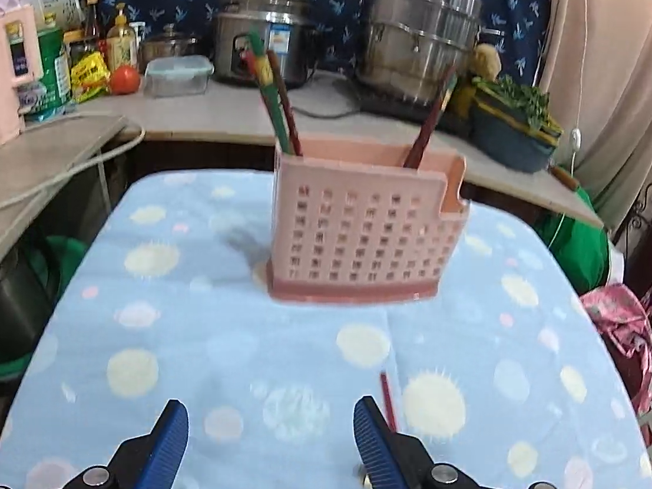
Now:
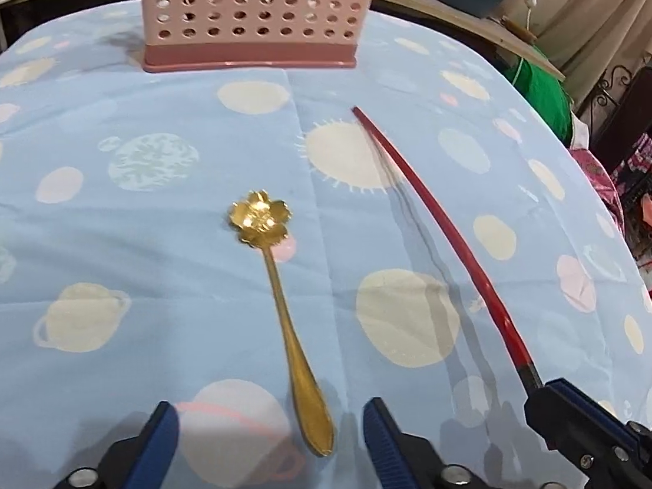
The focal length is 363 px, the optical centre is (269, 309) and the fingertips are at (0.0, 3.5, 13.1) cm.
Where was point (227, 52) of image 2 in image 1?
[341, 291]
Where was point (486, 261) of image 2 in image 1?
[512, 481]
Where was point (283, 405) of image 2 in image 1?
out of view
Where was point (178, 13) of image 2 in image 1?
[307, 258]
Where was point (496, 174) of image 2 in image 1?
[533, 398]
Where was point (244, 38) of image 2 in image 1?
[357, 283]
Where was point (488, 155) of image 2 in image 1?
[529, 380]
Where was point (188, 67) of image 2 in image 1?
[308, 300]
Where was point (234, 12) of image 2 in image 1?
[352, 262]
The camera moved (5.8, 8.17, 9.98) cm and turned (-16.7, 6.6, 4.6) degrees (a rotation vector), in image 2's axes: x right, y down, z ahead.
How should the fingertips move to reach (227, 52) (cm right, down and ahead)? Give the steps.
In image 1: (341, 291)
Lens distortion: too large to triangulate
Depth ~ 23.1 cm
Right of the camera ~ -3.3 cm
Down from the camera ~ -20.1 cm
Offset = (right, down, depth) - fingertips = (-3.3, -20.1, 23.1) - (0.0, 3.5, 13.1) = (-3.3, -23.6, 10.0) cm
Between the fingers? no
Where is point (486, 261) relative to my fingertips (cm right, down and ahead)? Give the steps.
In image 1: (512, 481)
Lens distortion: too large to triangulate
Depth ~ 18.1 cm
Right of the camera ~ 12.6 cm
Down from the camera ~ -2.7 cm
Offset = (right, down, depth) - fingertips = (12.6, -2.7, 18.1) - (0.0, 3.5, 13.1) = (12.6, -6.2, 5.0) cm
Between the fingers? no
